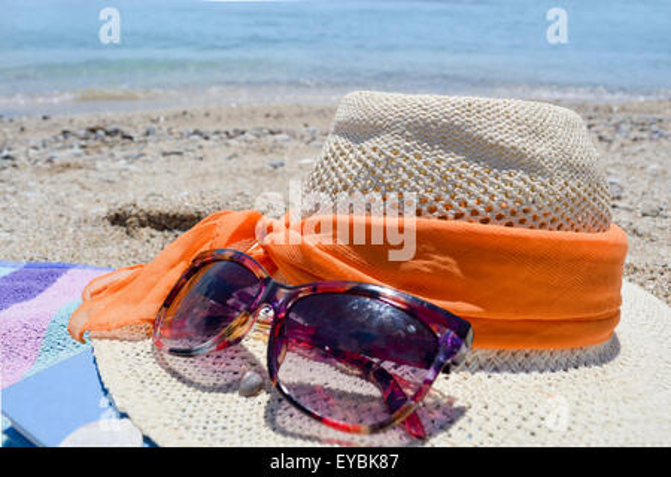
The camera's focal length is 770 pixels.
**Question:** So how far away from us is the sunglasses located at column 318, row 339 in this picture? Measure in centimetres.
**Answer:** 36.6

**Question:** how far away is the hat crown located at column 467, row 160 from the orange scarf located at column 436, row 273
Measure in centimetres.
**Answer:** 5.9

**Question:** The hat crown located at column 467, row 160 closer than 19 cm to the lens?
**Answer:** No.

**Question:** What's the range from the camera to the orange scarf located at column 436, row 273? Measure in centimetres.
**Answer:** 36.1

